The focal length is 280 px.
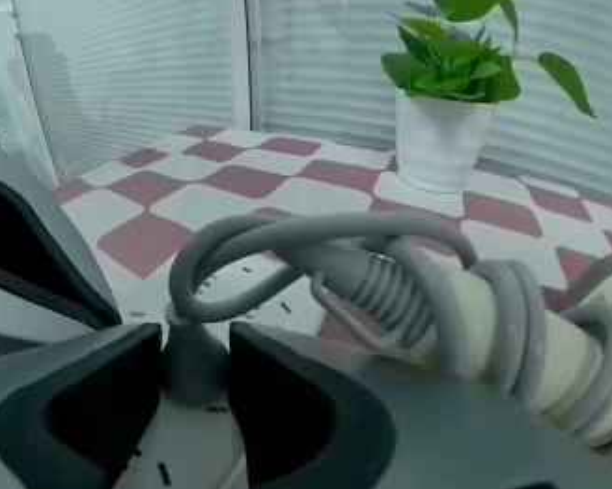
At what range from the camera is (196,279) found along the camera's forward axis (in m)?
0.09

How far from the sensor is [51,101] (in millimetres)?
672

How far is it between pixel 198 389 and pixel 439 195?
293mm

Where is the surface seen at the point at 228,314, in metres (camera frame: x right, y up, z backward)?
(-0.025, -0.025, -0.095)

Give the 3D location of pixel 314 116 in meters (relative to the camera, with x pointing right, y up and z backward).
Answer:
(0.024, 0.221, -0.477)

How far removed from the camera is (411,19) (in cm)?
23.8

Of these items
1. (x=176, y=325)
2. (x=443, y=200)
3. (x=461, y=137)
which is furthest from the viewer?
(x=443, y=200)

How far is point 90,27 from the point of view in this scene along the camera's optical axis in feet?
1.49

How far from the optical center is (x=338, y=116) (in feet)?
1.53

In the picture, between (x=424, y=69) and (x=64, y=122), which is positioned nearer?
(x=424, y=69)

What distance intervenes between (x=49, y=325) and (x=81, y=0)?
901 mm

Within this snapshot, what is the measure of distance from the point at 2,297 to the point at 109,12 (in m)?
0.78

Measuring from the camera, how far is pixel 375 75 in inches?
16.00

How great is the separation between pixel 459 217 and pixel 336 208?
0.390 ft

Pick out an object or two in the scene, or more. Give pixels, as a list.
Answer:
- grey cord [260,247]
- white power strip [174,471]
- hair dryer [538,349]

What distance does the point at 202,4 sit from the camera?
1.263 feet

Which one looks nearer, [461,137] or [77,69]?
[461,137]

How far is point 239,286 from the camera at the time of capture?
14.6cm
